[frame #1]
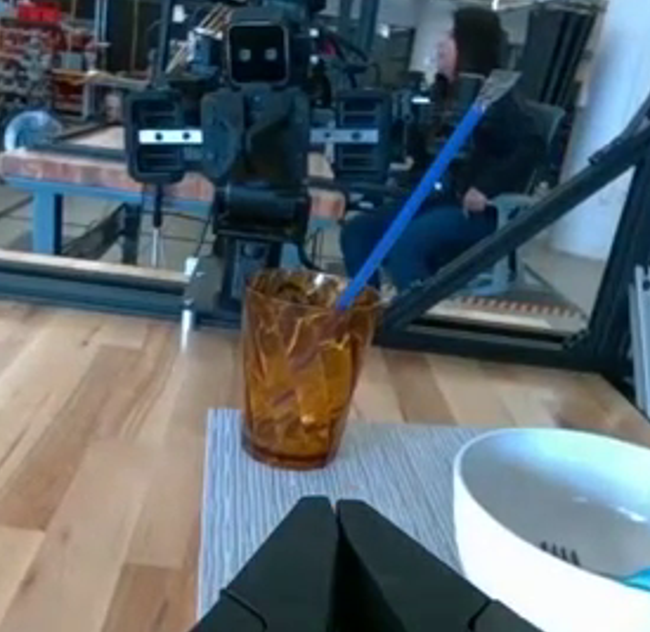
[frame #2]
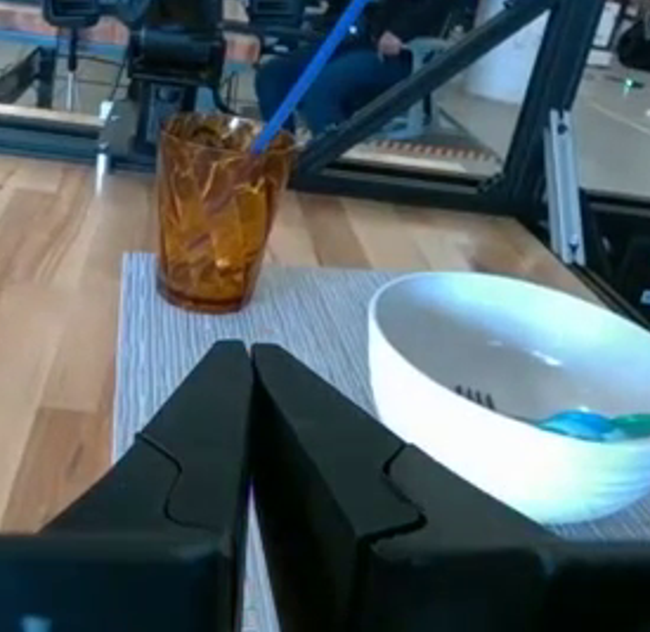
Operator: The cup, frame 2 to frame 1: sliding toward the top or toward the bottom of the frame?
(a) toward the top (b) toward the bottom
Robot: b
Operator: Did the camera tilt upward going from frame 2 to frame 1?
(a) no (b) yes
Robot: b
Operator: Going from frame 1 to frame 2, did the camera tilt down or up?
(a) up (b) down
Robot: b
